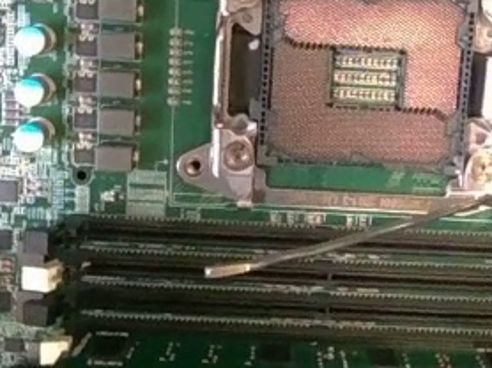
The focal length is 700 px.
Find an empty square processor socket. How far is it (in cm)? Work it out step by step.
Position in the image: (361, 80)
Edges: (263, 72), (468, 84)
Apparent span = √((468 - 263)² + (84 - 72)²) = 205 px
True span ≈ 5.8 cm
Depth = focal length · true span / apparent span = 700 · 5.8 / 205 = 19.8 cm
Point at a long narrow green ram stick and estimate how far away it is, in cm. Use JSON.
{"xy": [305, 363], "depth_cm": 19.1}
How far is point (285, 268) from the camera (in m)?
0.203
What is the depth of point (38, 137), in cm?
19.1
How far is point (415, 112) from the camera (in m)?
0.200
